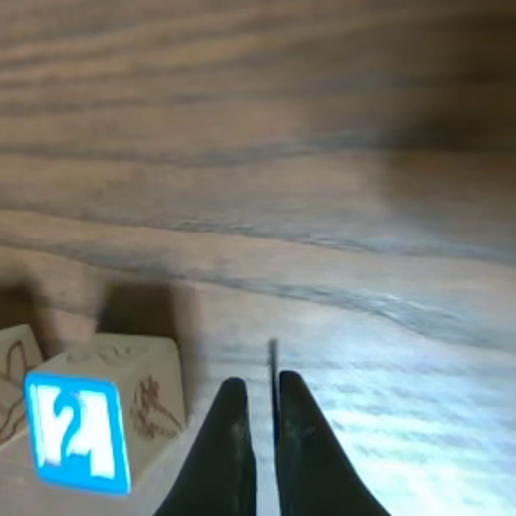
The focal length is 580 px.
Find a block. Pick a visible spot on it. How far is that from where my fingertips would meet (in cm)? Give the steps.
Where the fingertips would meet: at (245, 427), depth ≈ 9.5 cm
Block: at (103, 393), depth ≈ 14.1 cm
Ahead = object depth - fingertip depth = 14.1 - 9.5 = 4.6 cm
Right of the fingertips ≈ -3.5 cm
Down from the fingertips ≈ 0.9 cm
Distance = sqrt(ahead^2 + right^2 + down^2) = sqrt(4.6^2 + (-3.5)^2 + 0.9^2) = 5.8 cm
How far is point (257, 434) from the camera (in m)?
0.161
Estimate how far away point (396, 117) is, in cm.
13.4
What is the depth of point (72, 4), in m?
0.162
